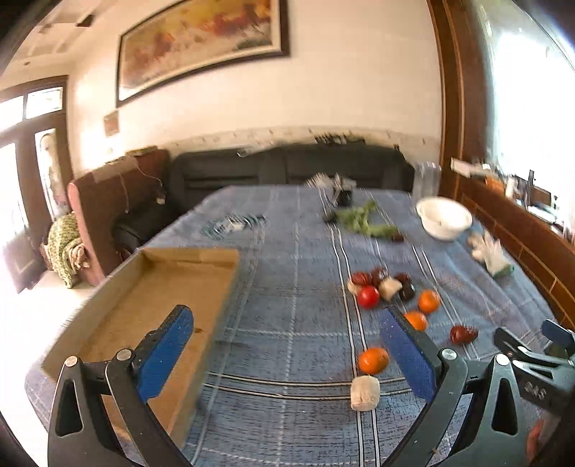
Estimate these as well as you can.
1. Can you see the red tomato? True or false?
true
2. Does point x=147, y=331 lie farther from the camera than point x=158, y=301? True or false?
false
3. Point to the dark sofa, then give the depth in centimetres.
x=288, y=165, 137.0cm
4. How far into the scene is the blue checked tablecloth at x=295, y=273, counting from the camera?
~34.7cm
